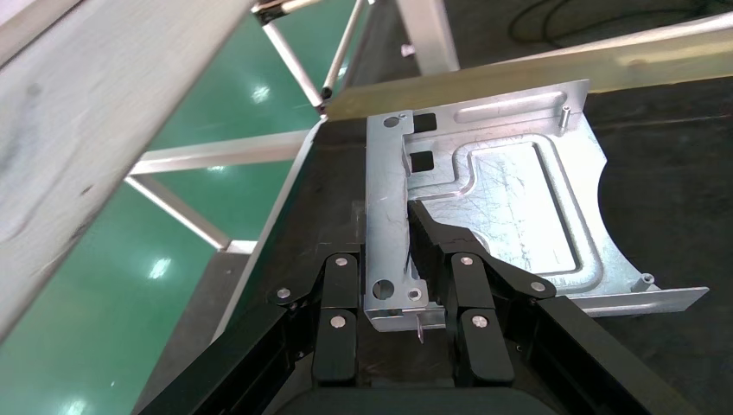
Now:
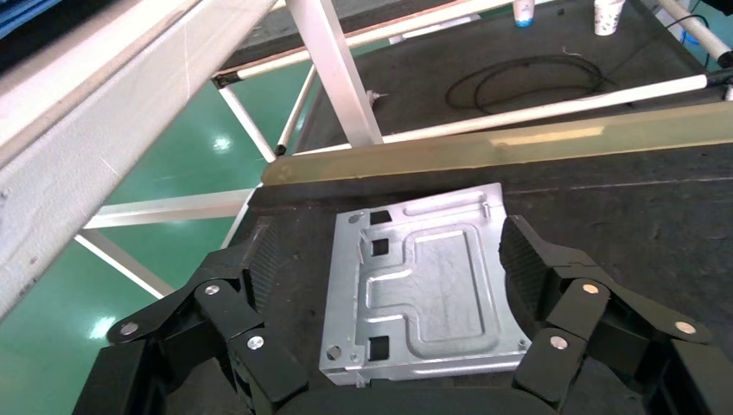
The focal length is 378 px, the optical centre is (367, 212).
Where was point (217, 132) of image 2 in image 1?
[255, 79]
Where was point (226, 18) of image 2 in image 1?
out of view
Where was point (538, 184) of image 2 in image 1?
[694, 111]
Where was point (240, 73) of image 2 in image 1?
[285, 5]
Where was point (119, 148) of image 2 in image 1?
[185, 38]
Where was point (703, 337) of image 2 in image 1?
on the gripper
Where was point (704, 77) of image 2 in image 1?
out of view
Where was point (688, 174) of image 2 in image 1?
out of view
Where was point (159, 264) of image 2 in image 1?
[210, 211]
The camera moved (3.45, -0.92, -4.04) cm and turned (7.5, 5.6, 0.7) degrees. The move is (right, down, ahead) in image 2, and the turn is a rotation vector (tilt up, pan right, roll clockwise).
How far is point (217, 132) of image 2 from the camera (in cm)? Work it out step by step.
In image 1: (255, 79)
Lens distortion: small
Corrected for the turn = (255, 79) rotated by (-7.5, -5.6, -0.7) degrees = (217, 131)
Disparity in y = 131 - 132 = -1 px, too small to triangulate
Estimated depth ≈ 129.1 cm
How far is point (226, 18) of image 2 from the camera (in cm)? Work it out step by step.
In image 1: out of view, so can't triangulate
Estimated depth ≈ 20.1 cm
